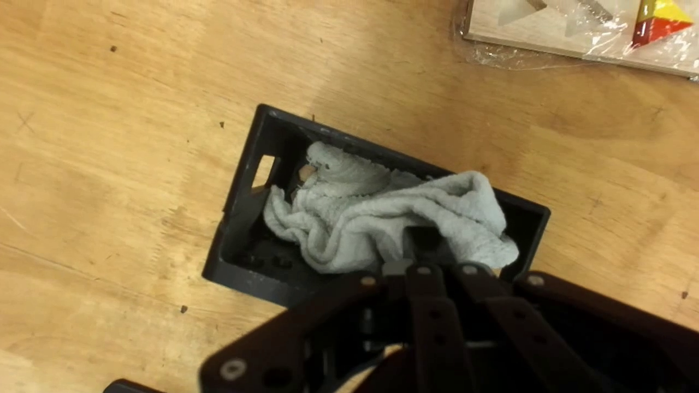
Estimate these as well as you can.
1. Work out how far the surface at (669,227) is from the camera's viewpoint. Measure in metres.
0.314 metres
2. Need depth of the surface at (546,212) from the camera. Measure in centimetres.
17.2 centimetres
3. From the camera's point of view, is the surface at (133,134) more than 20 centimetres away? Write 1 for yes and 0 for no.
1
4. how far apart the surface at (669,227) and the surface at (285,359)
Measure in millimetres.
347 millimetres
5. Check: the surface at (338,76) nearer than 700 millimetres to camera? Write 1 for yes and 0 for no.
1
